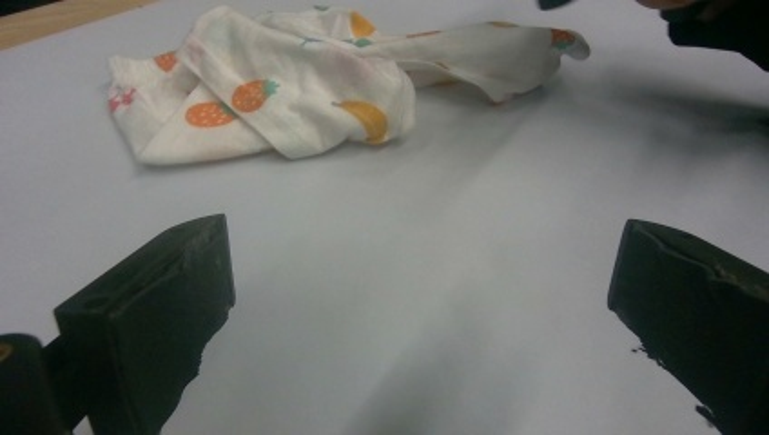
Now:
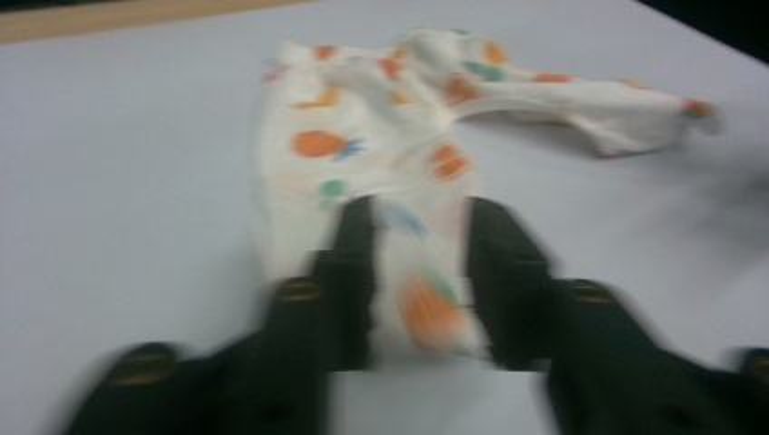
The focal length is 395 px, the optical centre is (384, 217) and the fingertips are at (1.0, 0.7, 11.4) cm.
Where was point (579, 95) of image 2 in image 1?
[450, 46]
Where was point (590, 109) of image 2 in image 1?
[465, 59]
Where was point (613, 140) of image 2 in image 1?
[497, 85]
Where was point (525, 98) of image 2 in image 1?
[404, 60]
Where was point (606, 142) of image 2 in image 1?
[491, 89]
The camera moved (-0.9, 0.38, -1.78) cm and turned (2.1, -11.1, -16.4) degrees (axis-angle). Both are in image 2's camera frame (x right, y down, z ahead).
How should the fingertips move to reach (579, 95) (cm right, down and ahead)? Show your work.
Match in image 1: (450, 46)
Lens distortion: small
With the camera's turn undone = (450, 46) rotated by (-2.1, 11.1, 16.4) degrees = (577, 90)
Shift in y = 90 − 95 = -5 px, too small to triangulate
Depth ≈ 26.8 cm
Right of the camera = (x − centre x) × depth ÷ focal length = (579 − 384) × 26.8 ÷ 395 = 13.2 cm
Down from the camera = (y − centre y) × depth ÷ focal length = (95 − 217) × 26.8 ÷ 395 = -8.3 cm
From the fingertips = (right, down, depth) − fingertips = (13.2, -8.3, 26.8) − (1.0, 0.7, 11.4) = (12.2, -9.0, 15.4) cm
Between the fingers? no
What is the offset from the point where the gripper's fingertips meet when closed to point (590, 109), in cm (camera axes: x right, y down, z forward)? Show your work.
Match in image 1: (465, 59)
Lens distortion: small
With the camera's turn undone = (465, 59) rotated by (-2.1, 11.1, 16.4) degrees = (590, 107)
Shift in y = 107 − 109 = -2 px, too small to triangulate
Depth ≈ 26.7 cm
Right of the camera = (x − centre x) × depth ÷ focal length = (590 − 384) × 26.7 ÷ 395 = 13.9 cm
Down from the camera = (y − centre y) × depth ÷ focal length = (109 − 217) × 26.7 ÷ 395 = -7.3 cm
From the fingertips = (right, down, depth) − fingertips = (13.9, -7.3, 26.7) − (1.0, 0.7, 11.4) = (12.9, -8.0, 15.3) cm
Between the fingers? no
